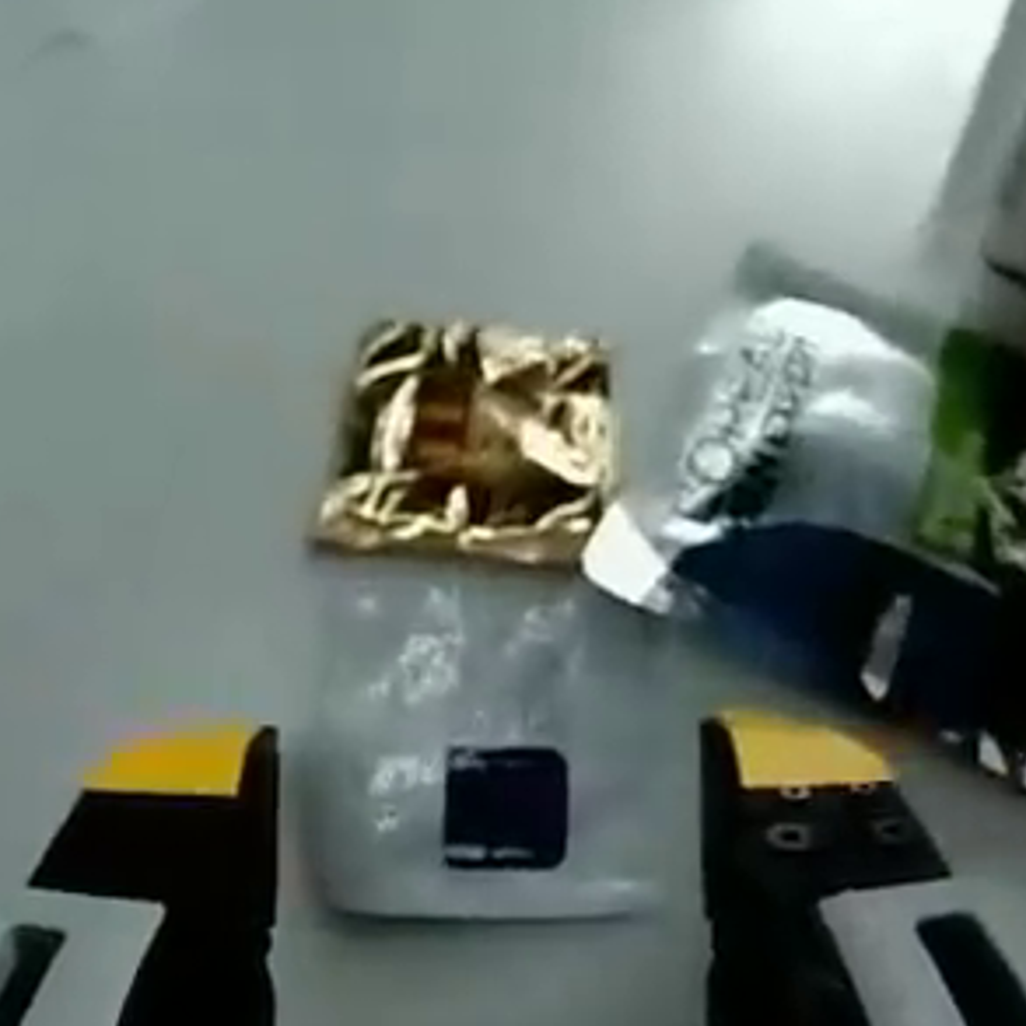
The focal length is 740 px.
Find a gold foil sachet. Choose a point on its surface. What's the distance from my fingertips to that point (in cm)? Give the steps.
Where the fingertips would meet: pixel (446, 697), depth: about 12.4 cm
Gold foil sachet: pixel (474, 432), depth: about 16.7 cm
Ahead = object depth - fingertip depth = 16.7 - 12.4 = 4.3 cm
Right of the fingertips: about 0.6 cm
Down from the fingertips: about -4.6 cm
Distance = sqrt(ahead^2 + right^2 + down^2) = sqrt(4.3^2 + 0.6^2 + (-4.6)^2) = 6.3 cm
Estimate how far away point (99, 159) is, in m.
0.25
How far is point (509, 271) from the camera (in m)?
0.20
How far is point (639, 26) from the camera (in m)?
0.30
